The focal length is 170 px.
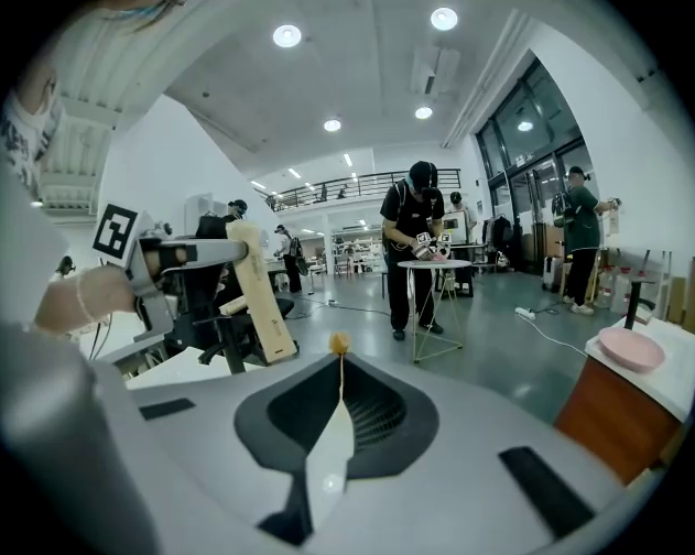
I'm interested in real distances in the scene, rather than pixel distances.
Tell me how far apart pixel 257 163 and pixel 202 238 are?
268.14 inches

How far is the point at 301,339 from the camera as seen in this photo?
154.0 centimetres

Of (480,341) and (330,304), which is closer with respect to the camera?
(480,341)

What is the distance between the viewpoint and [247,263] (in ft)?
0.659

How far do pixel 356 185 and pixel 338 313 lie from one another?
544.2cm

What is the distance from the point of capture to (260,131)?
427.8 cm

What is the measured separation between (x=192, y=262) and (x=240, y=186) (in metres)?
3.993

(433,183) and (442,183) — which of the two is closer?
(433,183)

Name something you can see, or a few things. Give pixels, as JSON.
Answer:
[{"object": "small round table", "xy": [434, 263]}, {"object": "pink dish", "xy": [631, 349]}]

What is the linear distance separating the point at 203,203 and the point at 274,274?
1.919 metres

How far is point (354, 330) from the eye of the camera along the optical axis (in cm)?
164.2

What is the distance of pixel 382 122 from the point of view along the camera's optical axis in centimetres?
433.0

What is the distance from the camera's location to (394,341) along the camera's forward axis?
4.411ft

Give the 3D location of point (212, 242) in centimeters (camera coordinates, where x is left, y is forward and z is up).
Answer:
(15.9, 16.0, 4.0)

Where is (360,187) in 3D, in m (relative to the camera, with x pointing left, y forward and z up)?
(-0.505, 5.783, 3.403)

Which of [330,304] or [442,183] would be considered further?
[442,183]

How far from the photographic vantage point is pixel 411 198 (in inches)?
44.26

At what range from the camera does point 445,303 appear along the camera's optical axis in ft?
6.708
